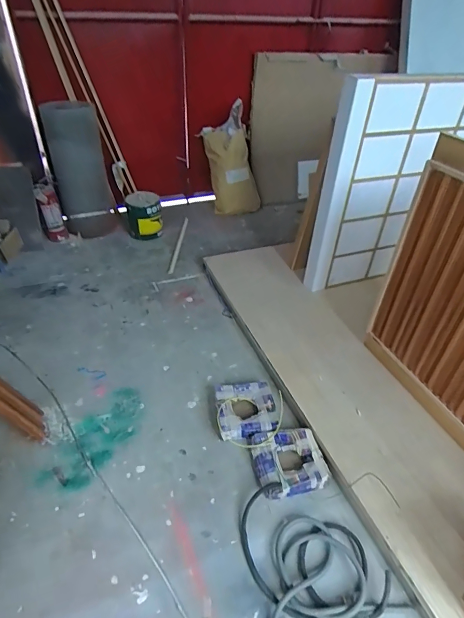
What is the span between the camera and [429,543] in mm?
1331

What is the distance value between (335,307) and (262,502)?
1.211m

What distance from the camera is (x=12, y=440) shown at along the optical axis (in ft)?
5.407

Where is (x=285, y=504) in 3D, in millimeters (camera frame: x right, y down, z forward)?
(206, 751, 1493)

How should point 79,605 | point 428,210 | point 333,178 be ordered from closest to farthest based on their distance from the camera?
point 79,605 → point 428,210 → point 333,178

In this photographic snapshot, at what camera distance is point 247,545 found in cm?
136.9

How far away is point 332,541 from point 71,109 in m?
2.559

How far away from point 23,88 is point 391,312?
217.3 centimetres

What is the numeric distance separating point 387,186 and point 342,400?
1.202 metres

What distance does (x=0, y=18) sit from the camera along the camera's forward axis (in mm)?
1533

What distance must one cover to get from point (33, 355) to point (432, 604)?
196.0 cm

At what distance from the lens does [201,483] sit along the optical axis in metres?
1.532

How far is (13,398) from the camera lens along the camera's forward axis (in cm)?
158.7

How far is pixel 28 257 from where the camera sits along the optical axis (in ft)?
8.562

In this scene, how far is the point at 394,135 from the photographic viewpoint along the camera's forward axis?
6.664 feet

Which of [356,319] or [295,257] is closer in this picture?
[356,319]

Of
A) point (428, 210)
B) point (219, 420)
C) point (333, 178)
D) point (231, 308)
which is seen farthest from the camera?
point (231, 308)

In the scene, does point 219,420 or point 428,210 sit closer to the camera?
point 428,210

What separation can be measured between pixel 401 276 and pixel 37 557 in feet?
5.952

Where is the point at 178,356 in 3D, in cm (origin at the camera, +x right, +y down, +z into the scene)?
(-28.5, 25.5, 208.3)

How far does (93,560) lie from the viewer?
4.306 ft

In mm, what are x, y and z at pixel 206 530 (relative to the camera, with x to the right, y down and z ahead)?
(-92, 806, 1412)

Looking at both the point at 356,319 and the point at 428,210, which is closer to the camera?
the point at 428,210
